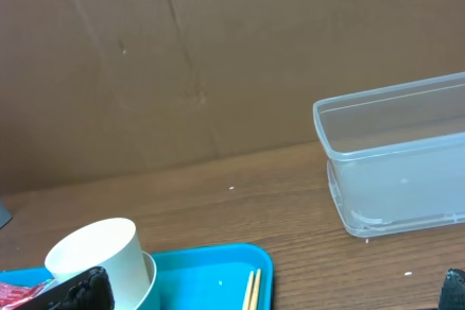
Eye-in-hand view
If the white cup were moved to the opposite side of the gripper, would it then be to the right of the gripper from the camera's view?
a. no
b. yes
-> b
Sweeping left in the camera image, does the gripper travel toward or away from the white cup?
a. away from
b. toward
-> b
